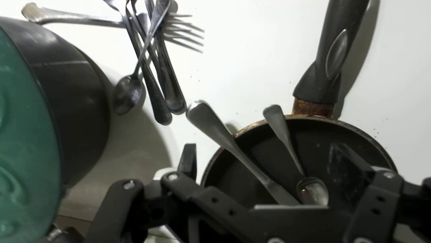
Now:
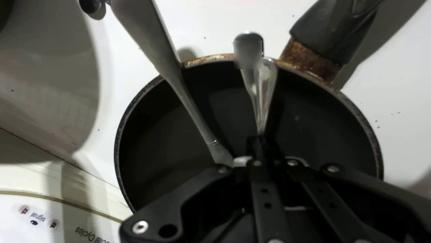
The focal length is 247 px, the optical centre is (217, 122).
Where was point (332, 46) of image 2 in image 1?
[323, 96]
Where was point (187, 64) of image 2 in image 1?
[236, 135]
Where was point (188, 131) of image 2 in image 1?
[243, 179]
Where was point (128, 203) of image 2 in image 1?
out of view
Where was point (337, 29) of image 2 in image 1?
[322, 87]
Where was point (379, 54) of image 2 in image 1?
[355, 87]
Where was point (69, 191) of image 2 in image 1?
out of view
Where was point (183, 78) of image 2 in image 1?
[236, 144]
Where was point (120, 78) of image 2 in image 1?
hidden
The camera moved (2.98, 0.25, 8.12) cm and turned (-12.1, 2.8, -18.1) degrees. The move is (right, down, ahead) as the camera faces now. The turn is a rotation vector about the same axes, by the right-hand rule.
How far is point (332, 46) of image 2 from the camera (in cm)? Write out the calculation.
In image 1: (323, 96)
Lens distortion: small
Without the rotation = (323, 96) rotated by (12.1, -2.8, 18.1) degrees = (323, 77)
Parallax in y = 77 - 46 = 31 px
Pixels from centre = 77 - 122 = -45 px
Depth = (focal length × move down - pixels from centre × move ahead) / parallax = (247 × 0.25 - (-45) × 8.12) / 31 = (61.75 - (-365.4)) / 31 = 427.15 / 31 = 13.8 cm
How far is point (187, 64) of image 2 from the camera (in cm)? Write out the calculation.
In image 1: (236, 135)
Lens distortion: small
Without the rotation = (236, 135) rotated by (12.1, -2.8, 18.1) degrees = (227, 87)
Parallax in x = 227 - 187 = 40 px
Pixels from centre = 227 - 217 = 10 px
Depth = (focal length × move right - pixels from centre × move ahead) / parallax = (247 × 2.98 - 10 × 8.12) / 40 = (736.06 - 81.2) / 40 = 654.86 / 40 = 16.4 cm
